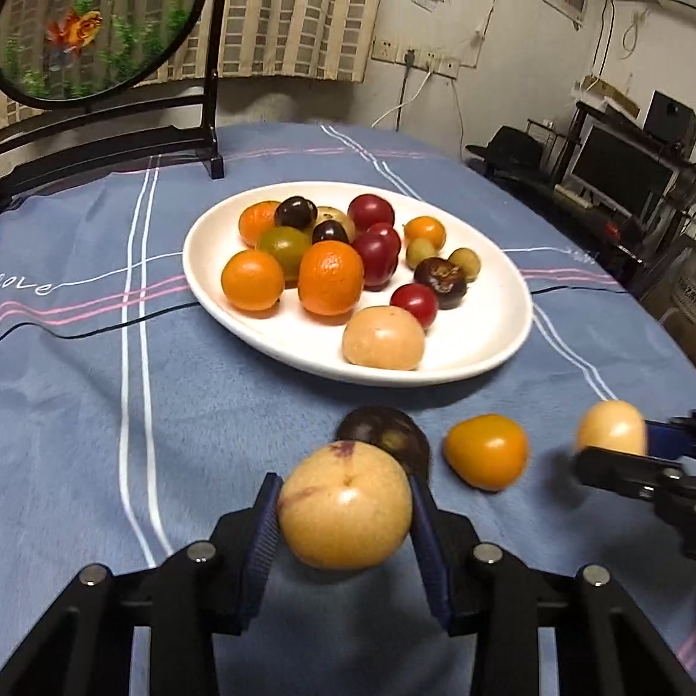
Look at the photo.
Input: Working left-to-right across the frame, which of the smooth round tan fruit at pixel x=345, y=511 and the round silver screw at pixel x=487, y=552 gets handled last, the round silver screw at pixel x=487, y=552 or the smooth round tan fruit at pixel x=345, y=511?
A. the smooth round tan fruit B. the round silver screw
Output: B
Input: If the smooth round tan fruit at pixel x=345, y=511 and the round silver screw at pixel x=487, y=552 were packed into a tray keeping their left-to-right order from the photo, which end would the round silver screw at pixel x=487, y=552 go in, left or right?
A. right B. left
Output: A
